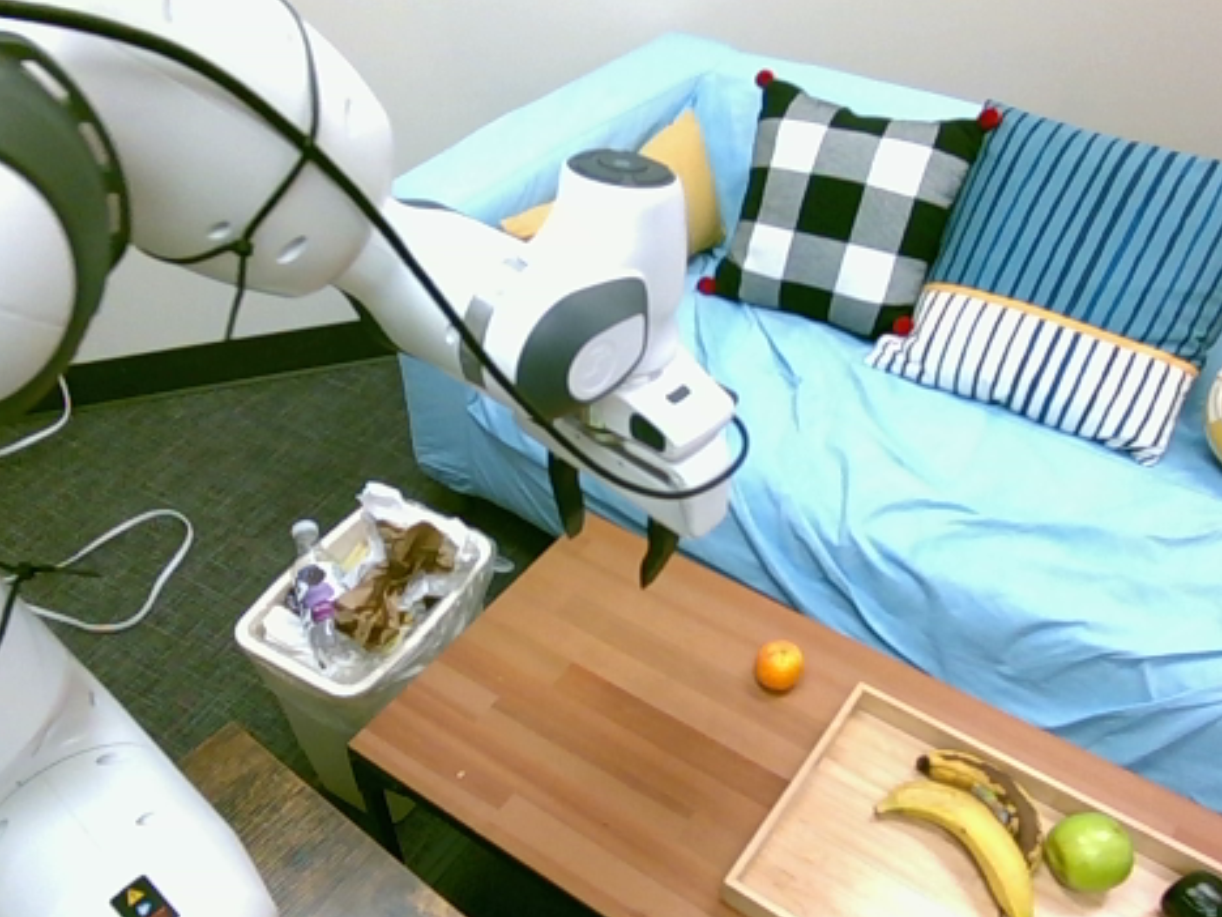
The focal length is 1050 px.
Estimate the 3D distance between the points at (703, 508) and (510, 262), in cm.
23.1
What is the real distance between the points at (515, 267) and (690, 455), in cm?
18.8
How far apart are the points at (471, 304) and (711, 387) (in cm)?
19.7
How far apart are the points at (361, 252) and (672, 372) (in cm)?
34.5
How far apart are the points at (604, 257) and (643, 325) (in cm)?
4.9
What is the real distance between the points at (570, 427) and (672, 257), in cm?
18.6
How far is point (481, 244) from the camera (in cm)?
64.8
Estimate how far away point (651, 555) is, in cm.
85.7
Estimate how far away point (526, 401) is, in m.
0.634
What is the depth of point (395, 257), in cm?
45.6
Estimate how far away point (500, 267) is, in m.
0.632
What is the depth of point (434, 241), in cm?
65.1
